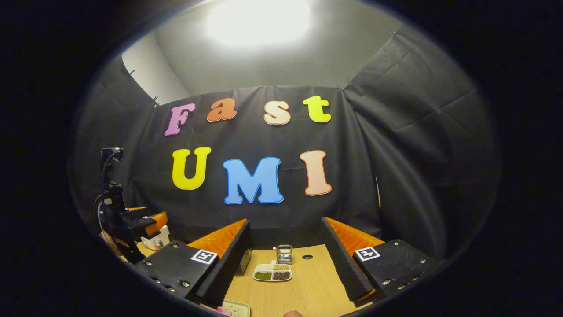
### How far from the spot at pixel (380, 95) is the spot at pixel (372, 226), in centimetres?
94.0 cm

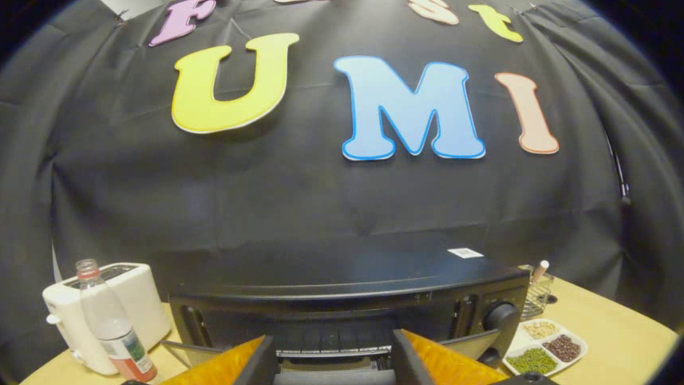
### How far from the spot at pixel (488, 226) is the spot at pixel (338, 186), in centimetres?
36.6 cm

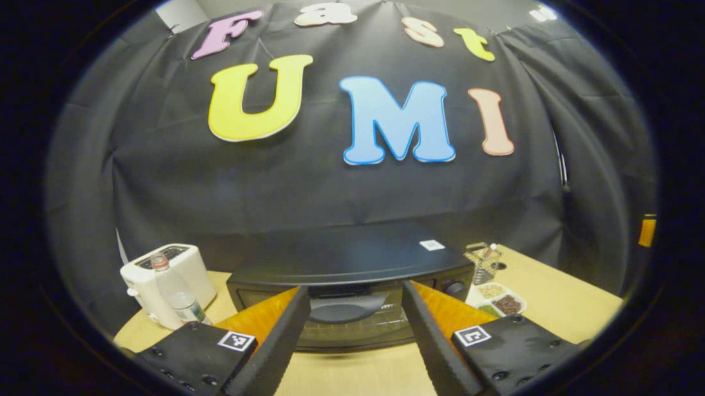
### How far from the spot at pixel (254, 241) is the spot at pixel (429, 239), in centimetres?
48.0 cm

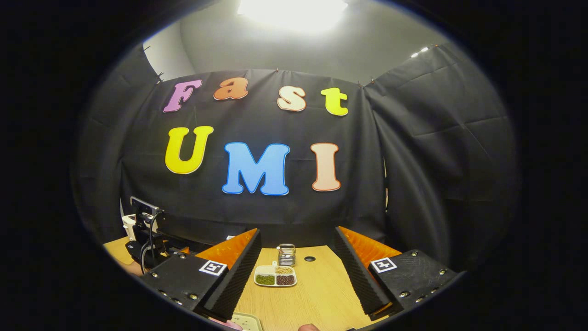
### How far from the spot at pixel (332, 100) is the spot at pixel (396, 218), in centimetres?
91.8 cm

